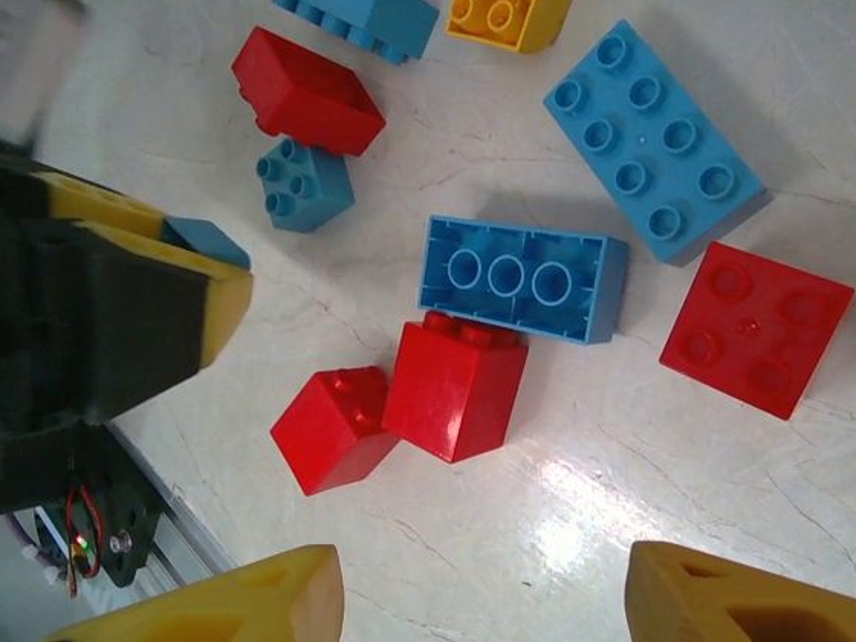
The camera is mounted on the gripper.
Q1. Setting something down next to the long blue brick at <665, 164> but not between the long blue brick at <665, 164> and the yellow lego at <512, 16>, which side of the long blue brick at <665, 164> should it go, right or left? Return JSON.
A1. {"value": "right"}

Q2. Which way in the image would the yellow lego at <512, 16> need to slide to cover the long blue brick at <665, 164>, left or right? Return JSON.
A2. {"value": "right"}

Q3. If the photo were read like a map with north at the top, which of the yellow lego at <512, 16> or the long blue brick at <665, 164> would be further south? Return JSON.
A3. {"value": "the long blue brick"}

